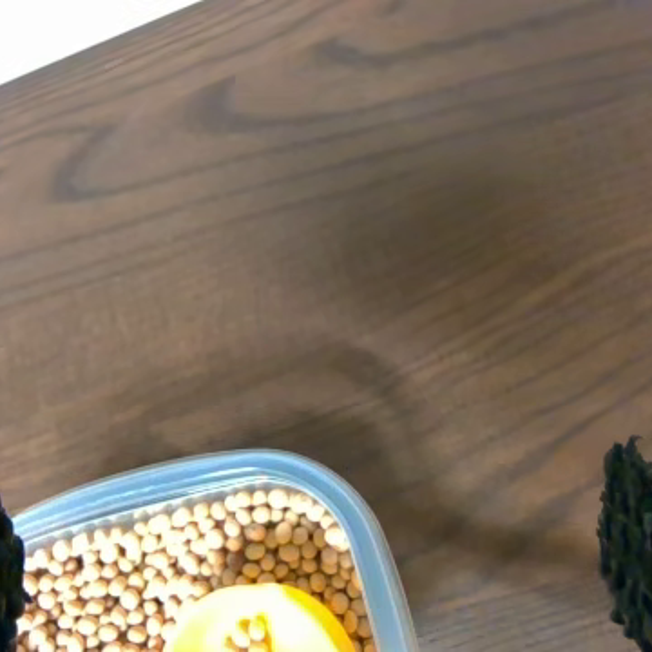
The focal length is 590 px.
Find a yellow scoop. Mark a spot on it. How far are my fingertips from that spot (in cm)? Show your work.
Where the fingertips would meet: at (286, 539), depth ≈ 9.5 cm
Yellow scoop: at (276, 607), depth ≈ 17.8 cm
Ahead = object depth - fingertip depth = 17.8 - 9.5 = 8.3 cm
Right of the fingertips ≈ -0.3 cm
Down from the fingertips ≈ 5.2 cm
Distance = √(ahead² + right² + down²) = √(8.3² + (-0.3)² + 5.2²) = 9.8 cm
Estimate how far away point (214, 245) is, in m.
0.30
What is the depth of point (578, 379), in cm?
24.7
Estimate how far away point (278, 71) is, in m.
0.33
